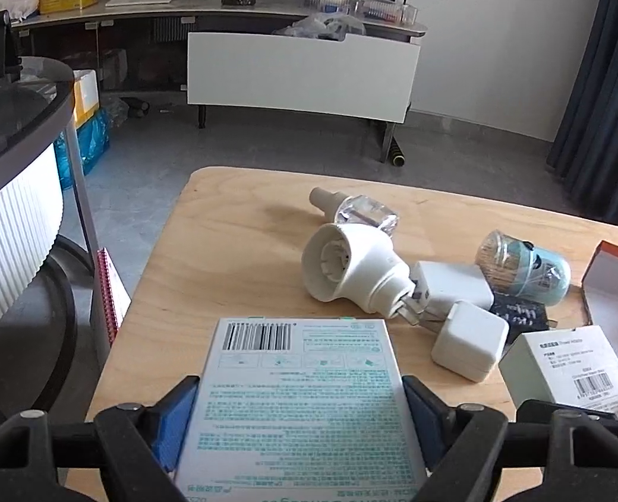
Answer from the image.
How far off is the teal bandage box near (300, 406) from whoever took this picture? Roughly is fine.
Somewhere near 0.13 metres.
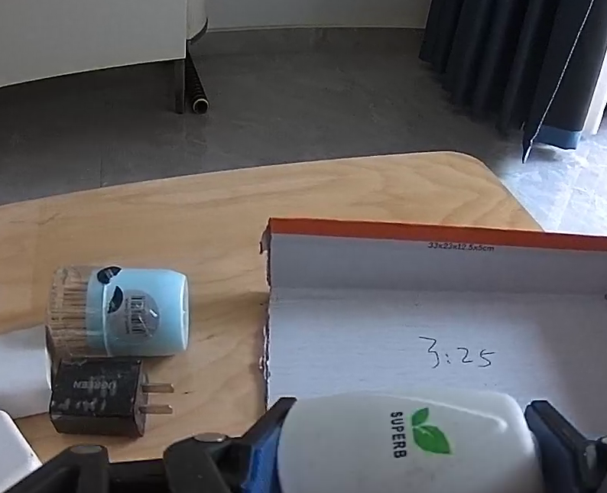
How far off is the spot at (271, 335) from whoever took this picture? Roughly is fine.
Somewhere near 0.30 metres.
